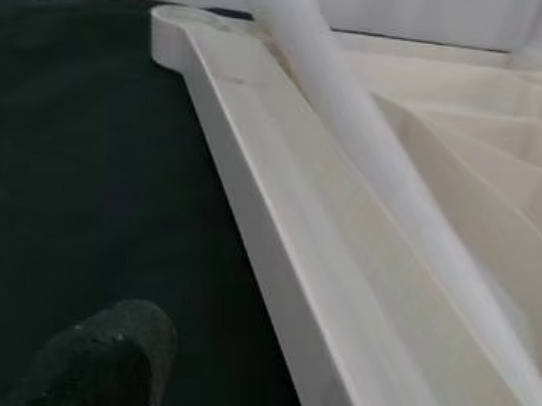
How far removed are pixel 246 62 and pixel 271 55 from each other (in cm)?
2.0

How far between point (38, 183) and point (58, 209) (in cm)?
2.6

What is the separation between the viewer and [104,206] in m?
0.305

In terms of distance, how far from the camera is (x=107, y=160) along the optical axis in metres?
0.344

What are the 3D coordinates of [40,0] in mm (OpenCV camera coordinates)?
(-206, -180, 593)

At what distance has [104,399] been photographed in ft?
0.241

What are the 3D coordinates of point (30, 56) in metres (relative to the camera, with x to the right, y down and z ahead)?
(-0.168, -0.102, 0.463)

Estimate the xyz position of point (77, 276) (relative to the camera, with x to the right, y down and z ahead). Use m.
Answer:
(-0.077, 0.030, 0.255)

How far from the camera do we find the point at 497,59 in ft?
1.703

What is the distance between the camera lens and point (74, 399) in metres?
0.070

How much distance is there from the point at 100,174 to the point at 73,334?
0.846 feet

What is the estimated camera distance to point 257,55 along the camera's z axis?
1.337 feet

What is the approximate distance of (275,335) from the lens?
9.22 inches

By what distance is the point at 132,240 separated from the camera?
0.928 ft

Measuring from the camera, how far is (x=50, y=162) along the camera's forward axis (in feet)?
1.096
